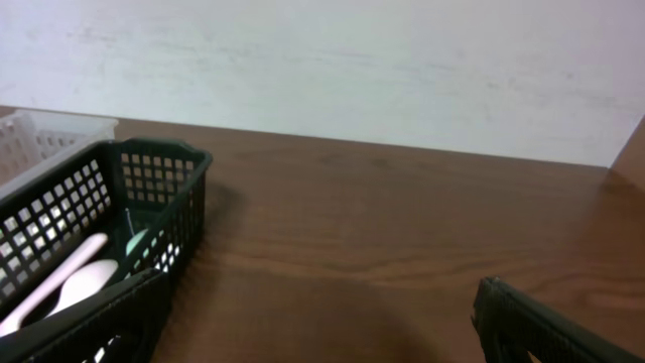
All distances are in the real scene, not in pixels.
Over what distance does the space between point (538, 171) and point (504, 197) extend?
0.150m

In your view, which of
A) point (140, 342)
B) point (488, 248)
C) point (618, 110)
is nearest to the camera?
point (140, 342)

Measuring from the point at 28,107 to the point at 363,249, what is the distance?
686 mm

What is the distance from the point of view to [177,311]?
0.905 ft

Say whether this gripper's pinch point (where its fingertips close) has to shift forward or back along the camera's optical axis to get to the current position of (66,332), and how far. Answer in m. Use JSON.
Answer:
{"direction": "back", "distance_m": 0.034}

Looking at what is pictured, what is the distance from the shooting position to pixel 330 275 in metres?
0.326

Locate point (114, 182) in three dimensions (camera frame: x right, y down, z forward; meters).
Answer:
(-0.226, 0.002, 0.358)

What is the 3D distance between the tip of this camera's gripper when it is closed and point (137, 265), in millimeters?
187

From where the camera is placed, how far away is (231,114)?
595 mm

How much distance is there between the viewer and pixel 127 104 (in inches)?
23.52

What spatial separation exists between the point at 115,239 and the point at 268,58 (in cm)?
35.7

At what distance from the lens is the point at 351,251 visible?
36.0cm

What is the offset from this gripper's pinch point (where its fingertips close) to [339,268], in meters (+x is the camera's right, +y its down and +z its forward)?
(0.020, 0.056, 0.241)

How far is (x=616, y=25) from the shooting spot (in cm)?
50.9

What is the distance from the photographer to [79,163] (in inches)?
12.24

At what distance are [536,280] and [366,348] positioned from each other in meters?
0.212

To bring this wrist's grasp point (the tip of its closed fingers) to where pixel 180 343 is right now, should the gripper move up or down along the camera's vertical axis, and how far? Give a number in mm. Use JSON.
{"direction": "down", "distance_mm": 92}

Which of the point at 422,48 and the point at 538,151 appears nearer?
the point at 422,48

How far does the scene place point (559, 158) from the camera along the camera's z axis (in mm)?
619

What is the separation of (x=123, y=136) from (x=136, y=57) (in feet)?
0.448

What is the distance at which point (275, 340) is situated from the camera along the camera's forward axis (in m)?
0.261

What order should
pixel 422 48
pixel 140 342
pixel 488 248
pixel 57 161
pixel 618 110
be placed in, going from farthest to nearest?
1. pixel 618 110
2. pixel 422 48
3. pixel 488 248
4. pixel 57 161
5. pixel 140 342

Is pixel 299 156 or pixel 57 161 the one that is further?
pixel 299 156

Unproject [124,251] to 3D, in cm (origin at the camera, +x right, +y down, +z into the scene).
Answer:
(-19.4, 7.1, 32.3)

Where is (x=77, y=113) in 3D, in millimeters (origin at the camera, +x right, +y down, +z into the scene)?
(-463, -127, 619)

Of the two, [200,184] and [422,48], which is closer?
[200,184]

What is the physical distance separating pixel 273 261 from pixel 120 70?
1.540 ft
